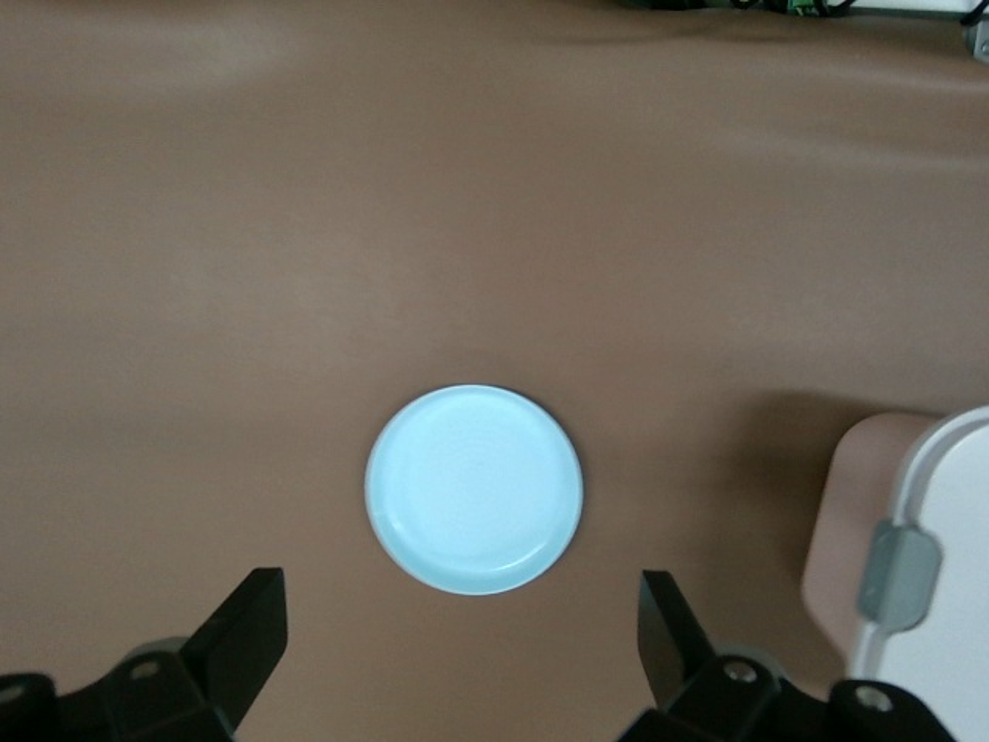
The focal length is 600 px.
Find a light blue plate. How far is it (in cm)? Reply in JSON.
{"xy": [472, 486], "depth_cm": 53.4}
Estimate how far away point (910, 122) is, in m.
0.491
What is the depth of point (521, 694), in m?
0.551
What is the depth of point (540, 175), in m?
0.511
